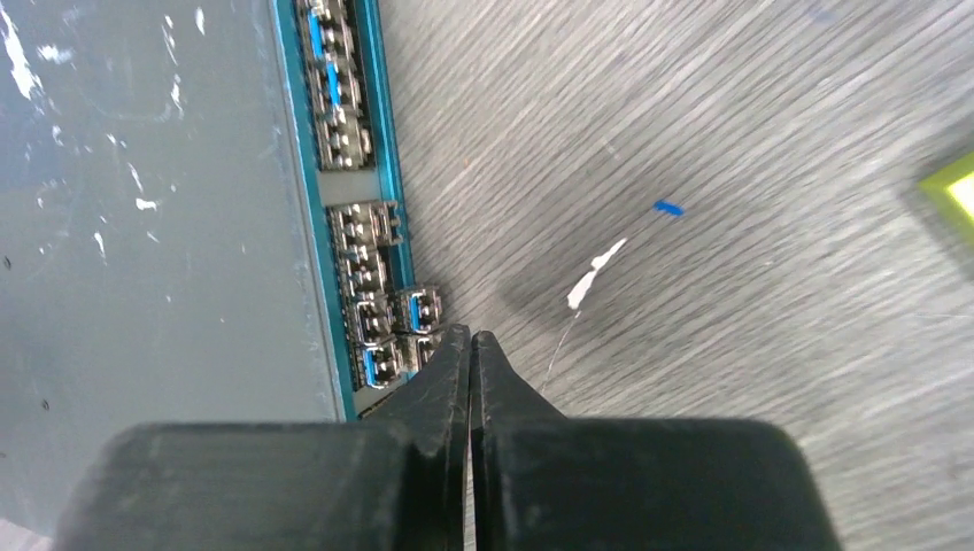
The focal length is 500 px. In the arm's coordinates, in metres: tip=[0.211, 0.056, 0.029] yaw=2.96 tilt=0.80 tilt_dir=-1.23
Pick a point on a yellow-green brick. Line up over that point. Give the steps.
Yellow-green brick: at (948, 186)
Where the gripper would land: (497, 326)
Error right in the picture: about 0.106 m
Error up in the picture: about 0.047 m
Picture right, in the arm's axes = (cos(yaw), sin(yaw)) = (cos(2.96), sin(2.96)) = (-0.984, 0.181)
Picture up, in the arm's axes = (-sin(yaw), cos(yaw)) = (-0.181, -0.984)
Move = error right * picture right + error up * picture up = 0.106 * (-0.984, 0.181) + 0.047 * (-0.181, -0.984) = (-0.113, -0.027) m
New position = tip + move = (0.211, 0.056) + (-0.113, -0.027) = (0.098, 0.029) m
Length of the move = sqrt((-0.113)^2 + (-0.027)^2) = 0.116 m
Lined up already (within 0.02 m)? 0.116 >= 0.02, so no
